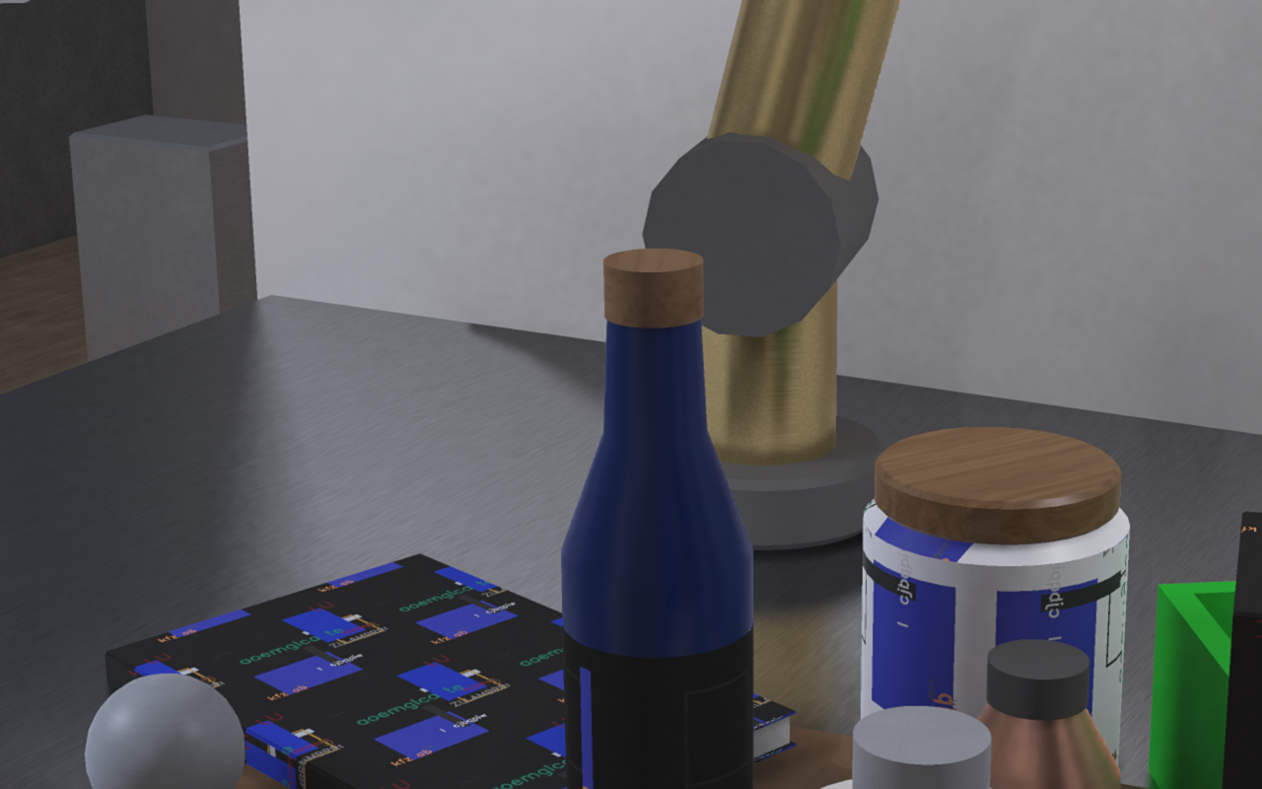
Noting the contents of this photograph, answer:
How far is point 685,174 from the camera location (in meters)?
1.101

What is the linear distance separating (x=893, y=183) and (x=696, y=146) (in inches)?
10.64

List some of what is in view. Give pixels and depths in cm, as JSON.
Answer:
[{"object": "bottle", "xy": [657, 558], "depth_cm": 72.1}]

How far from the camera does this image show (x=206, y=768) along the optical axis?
33.40 inches

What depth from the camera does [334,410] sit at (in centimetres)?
136.1

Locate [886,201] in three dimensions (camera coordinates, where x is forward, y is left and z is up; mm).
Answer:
(1368, -145, 109)

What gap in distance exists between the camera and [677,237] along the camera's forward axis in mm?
1111

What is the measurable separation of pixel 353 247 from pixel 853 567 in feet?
1.843

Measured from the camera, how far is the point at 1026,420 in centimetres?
132.4

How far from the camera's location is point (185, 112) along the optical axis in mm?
4874

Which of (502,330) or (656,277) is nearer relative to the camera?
(656,277)

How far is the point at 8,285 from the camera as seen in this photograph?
4377 millimetres

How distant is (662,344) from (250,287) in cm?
186.3

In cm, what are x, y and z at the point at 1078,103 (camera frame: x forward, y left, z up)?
(129.7, -24.1, 15.7)

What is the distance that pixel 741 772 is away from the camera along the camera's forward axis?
2.476 ft

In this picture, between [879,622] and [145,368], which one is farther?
[145,368]

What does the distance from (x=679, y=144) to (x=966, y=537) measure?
2.244 feet

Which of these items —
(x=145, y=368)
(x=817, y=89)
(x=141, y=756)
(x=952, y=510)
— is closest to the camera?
(x=952, y=510)
